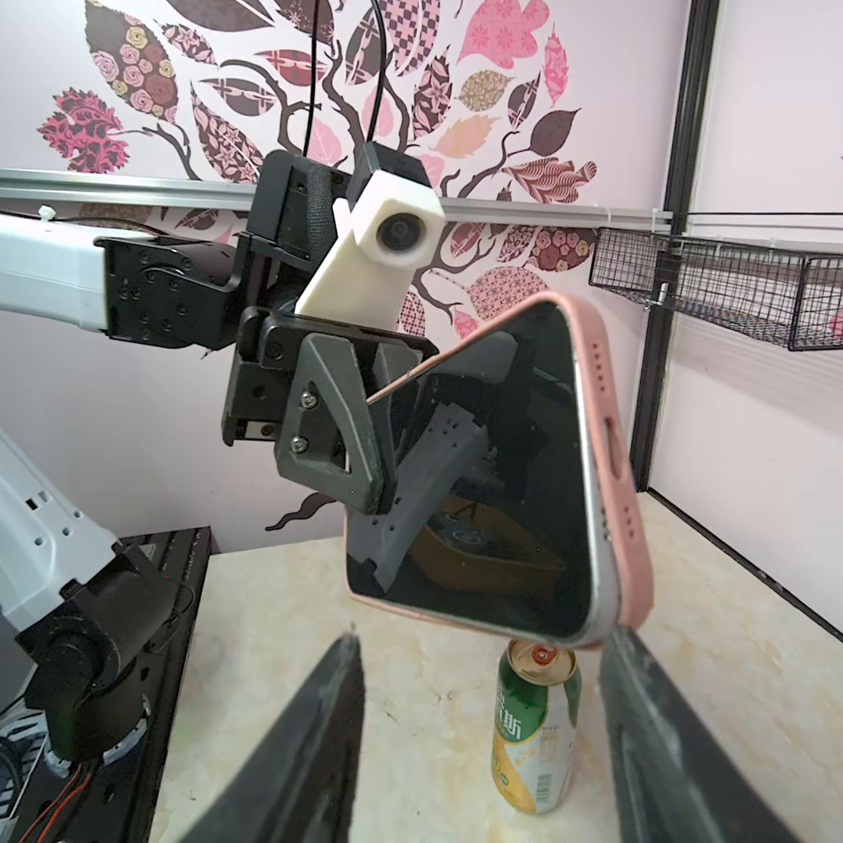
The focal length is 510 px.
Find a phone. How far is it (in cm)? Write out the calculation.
Pixel: (505, 545)
Edges: (455, 348), (511, 635)
Size in pixels = sqrt((511 - 455)**2 + (635 - 348)**2) = 292 px
Physical size ~ 7.5 cm
Distance from the camera = focal length * physical size / size in pixels = 510 * 7.5 / 292 = 13.1 cm
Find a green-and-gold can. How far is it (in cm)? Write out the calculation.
Pixel: (539, 683)
Edges: (495, 724), (575, 730)
Size in pixels = sqrt((575 - 495)**2 + (730 - 724)**2) = 80 px
Physical size ~ 6.1 cm
Distance from the camera = focal length * physical size / size in pixels = 510 * 6.1 / 80 = 38.9 cm
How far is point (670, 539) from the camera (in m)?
0.777
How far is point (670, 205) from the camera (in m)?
0.857
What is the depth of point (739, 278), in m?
0.753
